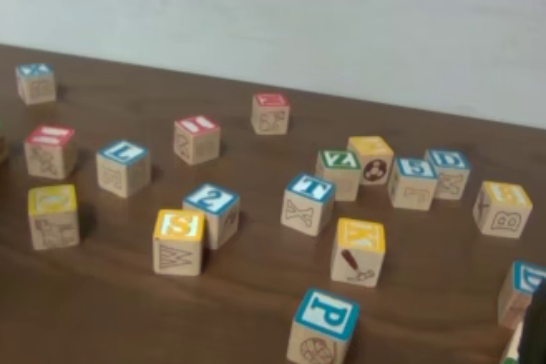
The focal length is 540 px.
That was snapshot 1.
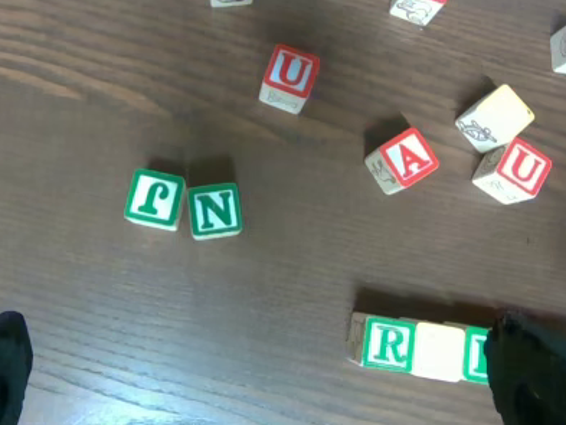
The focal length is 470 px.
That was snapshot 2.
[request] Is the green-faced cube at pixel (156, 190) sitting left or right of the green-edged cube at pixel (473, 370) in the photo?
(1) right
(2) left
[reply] 2
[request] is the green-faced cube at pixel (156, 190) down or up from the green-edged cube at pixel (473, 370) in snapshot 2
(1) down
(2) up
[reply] 2
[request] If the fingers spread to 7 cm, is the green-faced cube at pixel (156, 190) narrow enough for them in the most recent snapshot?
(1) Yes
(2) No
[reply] 1
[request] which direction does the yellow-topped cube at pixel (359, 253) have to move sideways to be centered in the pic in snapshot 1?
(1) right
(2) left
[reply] 2
